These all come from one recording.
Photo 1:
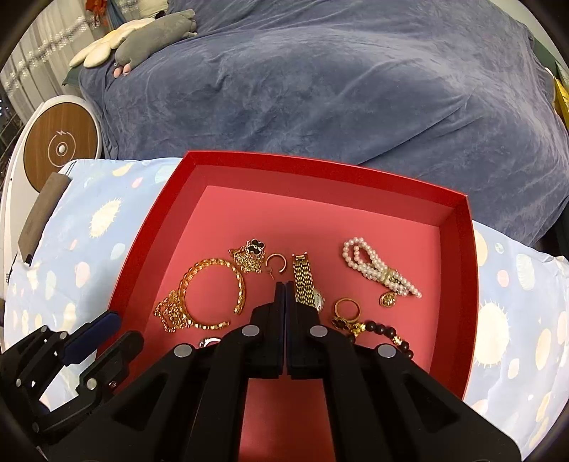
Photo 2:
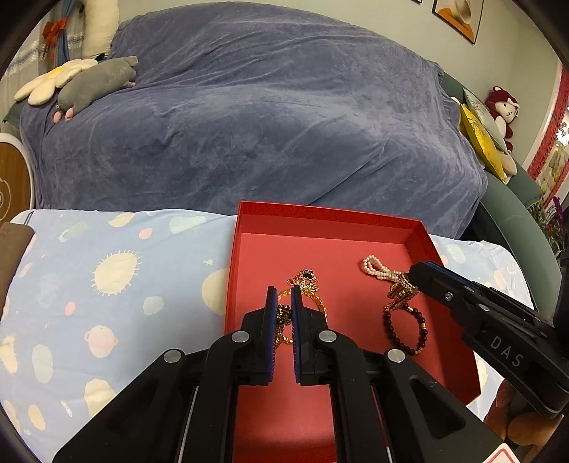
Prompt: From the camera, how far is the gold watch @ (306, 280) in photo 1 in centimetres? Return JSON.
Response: {"estimate_cm": 15.3}

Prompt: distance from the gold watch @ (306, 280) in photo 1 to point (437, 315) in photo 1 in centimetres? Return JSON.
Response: {"estimate_cm": 11.1}

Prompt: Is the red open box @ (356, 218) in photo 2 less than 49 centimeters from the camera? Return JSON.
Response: {"estimate": true}

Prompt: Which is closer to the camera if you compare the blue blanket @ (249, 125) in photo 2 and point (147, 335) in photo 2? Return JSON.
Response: {"estimate": "point (147, 335) in photo 2"}

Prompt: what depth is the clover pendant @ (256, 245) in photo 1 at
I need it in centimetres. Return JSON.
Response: {"estimate_cm": 17.5}

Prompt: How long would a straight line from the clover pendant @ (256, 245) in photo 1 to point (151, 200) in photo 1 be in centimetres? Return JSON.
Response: {"estimate_cm": 14.2}

